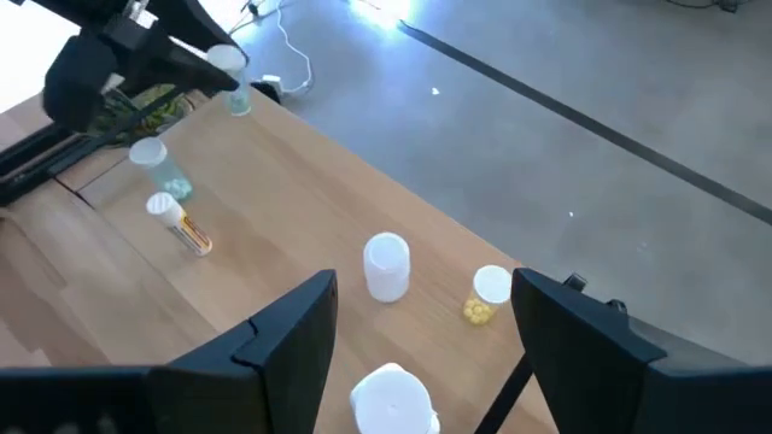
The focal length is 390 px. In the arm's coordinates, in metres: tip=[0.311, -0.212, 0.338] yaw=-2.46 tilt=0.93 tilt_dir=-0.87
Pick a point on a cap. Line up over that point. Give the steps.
Cap: pixel (491, 282)
Spot straight below the gripper: (420, 371)
Offset right in the image ≈ 0.049 m
Offset up in the image ≈ 0.061 m
Image right, in the arm's axes = (cos(yaw), sin(yaw)) = (cos(-2.46), sin(-2.46)) = (-0.777, -0.630)
Image up, in the arm's axes = (-sin(yaw), cos(yaw)) = (0.630, -0.777)
Move = offset right × image right + offset up × image up = 0.049 × (-0.777, -0.630) + 0.061 × (0.630, -0.777) = (0.000, -0.078) m
New position = tip + move = (0.311, -0.212) + (0.000, -0.078) = (0.311, -0.290) m
Length of the move = √(0.000² + (-0.078)²) = 0.078 m
Lined up to begin with (within 0.02 m)? 0.078 ≥ 0.02, so no
